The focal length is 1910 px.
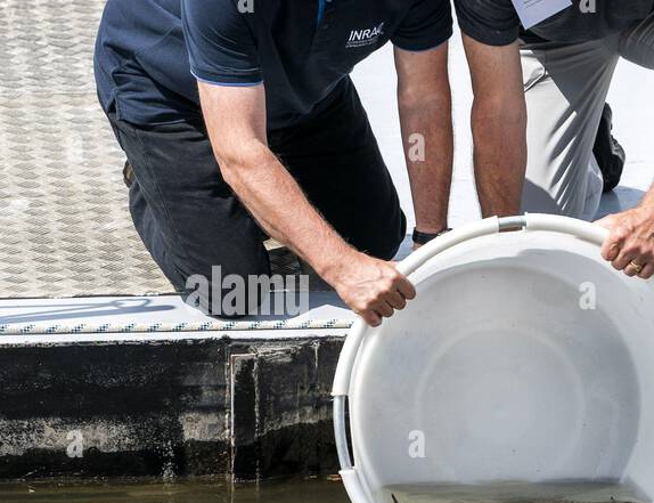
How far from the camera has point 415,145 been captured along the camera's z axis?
15.3ft

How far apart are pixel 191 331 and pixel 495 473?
82cm

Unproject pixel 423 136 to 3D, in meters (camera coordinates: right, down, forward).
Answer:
(0.23, -0.28, 4.66)

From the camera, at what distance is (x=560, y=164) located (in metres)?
5.05

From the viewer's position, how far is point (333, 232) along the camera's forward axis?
13.6 feet

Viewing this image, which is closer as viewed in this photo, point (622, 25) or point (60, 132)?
point (622, 25)

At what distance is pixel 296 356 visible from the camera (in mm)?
4681

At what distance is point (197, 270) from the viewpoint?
4.77 m

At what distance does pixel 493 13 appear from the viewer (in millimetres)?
4528

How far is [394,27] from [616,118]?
60.0 inches

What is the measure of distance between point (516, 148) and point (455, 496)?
2.77 ft

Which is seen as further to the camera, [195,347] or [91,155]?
[91,155]

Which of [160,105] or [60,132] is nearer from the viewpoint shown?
[160,105]

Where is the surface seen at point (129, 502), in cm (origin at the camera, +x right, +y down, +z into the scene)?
(-48, 61, 464)

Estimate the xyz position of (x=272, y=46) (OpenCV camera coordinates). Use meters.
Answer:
(-0.13, -0.47, 4.45)

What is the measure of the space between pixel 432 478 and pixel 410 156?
2.57ft

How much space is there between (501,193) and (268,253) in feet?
2.53

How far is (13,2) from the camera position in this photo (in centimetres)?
640

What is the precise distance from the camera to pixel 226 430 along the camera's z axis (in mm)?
4723

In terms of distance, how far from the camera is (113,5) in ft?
16.2

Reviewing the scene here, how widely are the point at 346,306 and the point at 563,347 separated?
54 centimetres
